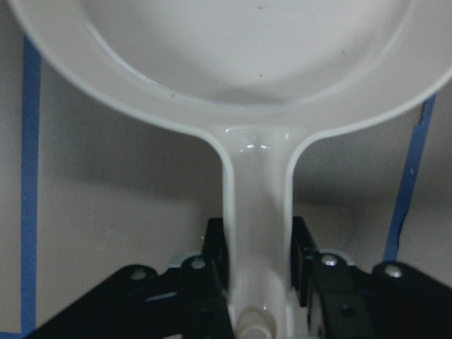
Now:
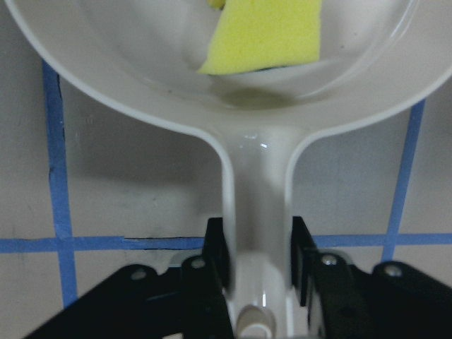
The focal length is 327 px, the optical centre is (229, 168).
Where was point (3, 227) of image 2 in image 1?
out of view
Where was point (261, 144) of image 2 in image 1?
moved
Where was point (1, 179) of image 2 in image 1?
hidden
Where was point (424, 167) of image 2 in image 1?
out of view
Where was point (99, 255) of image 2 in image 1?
out of view
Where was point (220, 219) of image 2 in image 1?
on the gripper
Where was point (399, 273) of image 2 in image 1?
on the gripper
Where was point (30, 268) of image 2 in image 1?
out of view
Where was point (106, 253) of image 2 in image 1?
out of view
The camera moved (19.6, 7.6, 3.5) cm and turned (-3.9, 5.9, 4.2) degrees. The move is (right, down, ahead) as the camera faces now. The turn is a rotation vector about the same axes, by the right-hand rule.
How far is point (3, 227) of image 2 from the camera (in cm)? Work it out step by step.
Same point in image 1: out of view, so can't triangulate
Estimated depth ≈ 20.0 cm
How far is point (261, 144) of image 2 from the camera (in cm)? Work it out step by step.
Same point in image 1: it moved, so can't triangulate
Estimated depth ≈ 14.2 cm
